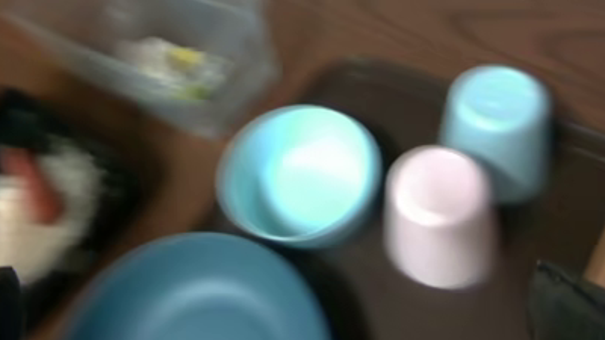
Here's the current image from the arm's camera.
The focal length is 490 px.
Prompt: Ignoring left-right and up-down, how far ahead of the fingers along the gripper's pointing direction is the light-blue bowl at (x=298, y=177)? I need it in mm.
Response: 299 mm.

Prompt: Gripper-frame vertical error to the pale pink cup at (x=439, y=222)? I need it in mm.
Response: 98 mm down.

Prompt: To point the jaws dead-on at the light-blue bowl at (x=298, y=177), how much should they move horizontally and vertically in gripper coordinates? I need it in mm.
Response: 15 mm to the right, then 145 mm down.

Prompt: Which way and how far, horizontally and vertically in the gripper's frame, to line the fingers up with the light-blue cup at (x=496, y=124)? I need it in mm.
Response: 138 mm to the right, then 57 mm down.

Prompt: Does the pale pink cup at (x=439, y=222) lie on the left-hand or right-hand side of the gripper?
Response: Right.

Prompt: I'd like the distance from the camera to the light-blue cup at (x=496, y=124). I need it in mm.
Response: 312 mm.

